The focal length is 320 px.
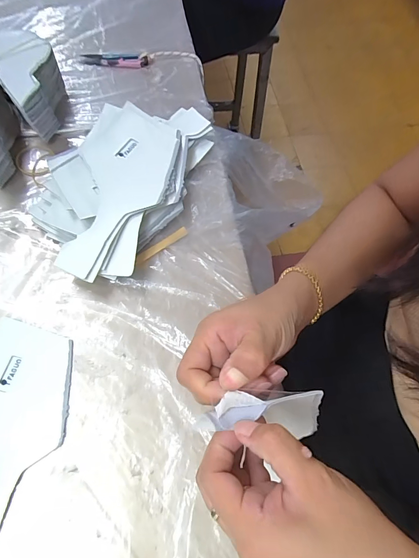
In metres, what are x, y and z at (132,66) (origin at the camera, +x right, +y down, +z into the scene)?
(-0.118, -0.312, 0.496)

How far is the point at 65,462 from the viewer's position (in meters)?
0.265

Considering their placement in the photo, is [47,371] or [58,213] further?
[58,213]

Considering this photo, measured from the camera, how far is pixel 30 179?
39.7 cm

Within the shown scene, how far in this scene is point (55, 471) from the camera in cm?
26.0

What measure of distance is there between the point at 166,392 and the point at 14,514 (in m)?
0.164

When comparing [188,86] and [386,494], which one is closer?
[386,494]

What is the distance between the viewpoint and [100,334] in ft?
1.053

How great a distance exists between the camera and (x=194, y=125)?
428 millimetres

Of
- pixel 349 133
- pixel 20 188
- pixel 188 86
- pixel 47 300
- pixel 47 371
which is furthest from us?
pixel 349 133

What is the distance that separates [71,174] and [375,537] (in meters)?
0.400

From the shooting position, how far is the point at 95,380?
30.1 centimetres

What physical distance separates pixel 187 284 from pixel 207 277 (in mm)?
24

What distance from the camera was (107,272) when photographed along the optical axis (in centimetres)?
33.0

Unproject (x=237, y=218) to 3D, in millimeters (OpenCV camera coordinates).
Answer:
(32, -72, 403)

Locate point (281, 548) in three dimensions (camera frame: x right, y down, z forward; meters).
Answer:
(0.033, 0.126, 0.139)

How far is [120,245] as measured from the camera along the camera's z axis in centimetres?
33.9

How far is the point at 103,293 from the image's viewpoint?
34.1 centimetres

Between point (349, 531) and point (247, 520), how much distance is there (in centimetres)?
4.7

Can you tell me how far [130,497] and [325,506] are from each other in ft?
0.614

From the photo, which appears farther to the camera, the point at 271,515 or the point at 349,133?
the point at 349,133

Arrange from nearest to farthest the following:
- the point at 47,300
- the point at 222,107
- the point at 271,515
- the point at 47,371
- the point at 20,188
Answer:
the point at 271,515
the point at 47,371
the point at 47,300
the point at 20,188
the point at 222,107

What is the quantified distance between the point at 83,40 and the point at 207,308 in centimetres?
46.6
